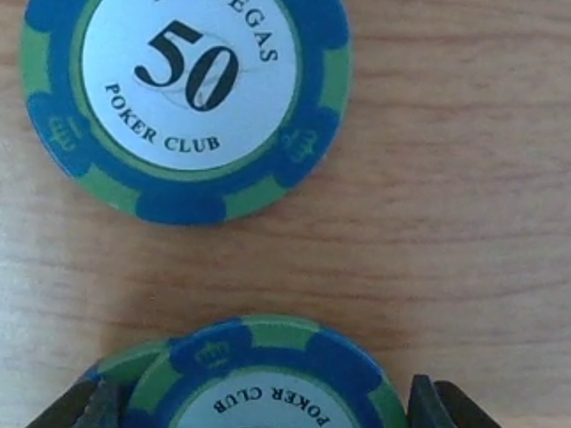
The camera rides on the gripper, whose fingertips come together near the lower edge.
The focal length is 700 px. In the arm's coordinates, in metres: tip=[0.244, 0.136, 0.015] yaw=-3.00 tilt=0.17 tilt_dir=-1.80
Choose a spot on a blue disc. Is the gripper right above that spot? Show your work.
Blue disc: at (186, 62)
Where the gripper would land: (263, 417)
Gap right in the picture ≈ -0.009 m
Gap up in the picture ≈ 0.049 m
Picture right, in the arm's axes = (cos(yaw), sin(yaw)) = (cos(-3.00), sin(-3.00)) = (-0.990, -0.141)
Picture up, in the arm's axes = (-sin(yaw), cos(yaw)) = (0.141, -0.990)
Move = gap right × picture right + gap up × picture up = -0.009 × (-0.990, -0.141) + 0.049 × (0.141, -0.990) = (0.016, -0.047) m
Goal = tip + move = (0.244, 0.136) + (0.016, -0.047) = (0.260, 0.089) m
Length of the move = √(0.016² + (-0.047)²) = 0.050 m
Lined up (within 0.02 m)? 0.050 ≥ 0.02, so no
